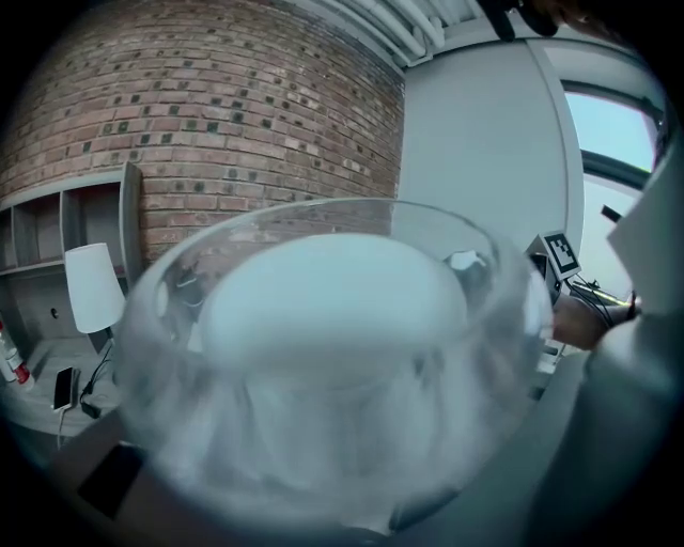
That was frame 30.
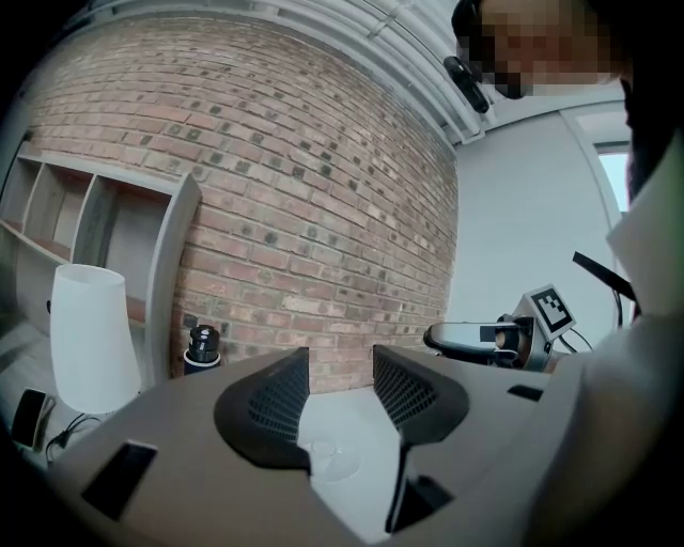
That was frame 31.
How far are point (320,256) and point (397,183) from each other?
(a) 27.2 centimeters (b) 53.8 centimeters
b
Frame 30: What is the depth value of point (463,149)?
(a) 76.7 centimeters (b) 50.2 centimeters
a
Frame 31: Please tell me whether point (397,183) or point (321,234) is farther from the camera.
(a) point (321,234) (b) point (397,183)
b
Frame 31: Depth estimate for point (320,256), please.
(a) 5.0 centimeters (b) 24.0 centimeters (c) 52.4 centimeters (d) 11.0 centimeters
c
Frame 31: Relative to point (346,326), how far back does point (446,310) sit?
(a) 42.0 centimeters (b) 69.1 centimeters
a
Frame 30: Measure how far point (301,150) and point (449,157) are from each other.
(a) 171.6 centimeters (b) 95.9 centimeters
b
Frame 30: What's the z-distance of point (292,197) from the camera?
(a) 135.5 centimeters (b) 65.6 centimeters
b
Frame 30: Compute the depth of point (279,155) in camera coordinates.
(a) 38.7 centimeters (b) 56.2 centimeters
b
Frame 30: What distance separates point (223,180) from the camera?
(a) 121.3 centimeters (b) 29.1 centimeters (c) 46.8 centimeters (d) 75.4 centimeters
c
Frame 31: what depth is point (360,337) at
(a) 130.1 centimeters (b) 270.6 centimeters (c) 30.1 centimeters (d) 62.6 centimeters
d
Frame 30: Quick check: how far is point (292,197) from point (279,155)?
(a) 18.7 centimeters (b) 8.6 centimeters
a
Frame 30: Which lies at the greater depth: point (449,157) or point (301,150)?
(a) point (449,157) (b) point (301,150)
a
